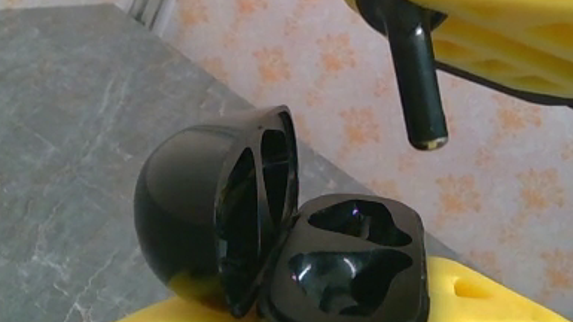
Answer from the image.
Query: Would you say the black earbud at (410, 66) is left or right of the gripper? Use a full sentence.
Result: Relative to the gripper, the black earbud at (410, 66) is on the right.
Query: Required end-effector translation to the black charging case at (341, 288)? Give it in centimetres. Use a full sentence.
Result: For the jaws to reach the black charging case at (341, 288), they need to travel 0.0 cm right, 1.3 cm up and 1.0 cm back.
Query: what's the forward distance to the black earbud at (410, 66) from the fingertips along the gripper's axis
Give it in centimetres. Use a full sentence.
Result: Along where the gripper points, the separation between its tips and the black earbud at (410, 66) is 0.9 cm.
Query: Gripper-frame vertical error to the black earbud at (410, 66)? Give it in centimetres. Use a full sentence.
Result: Measured in the wrist cam image, the black earbud at (410, 66)'s vertical distance from the end effector's aim line is 3.7 cm up.
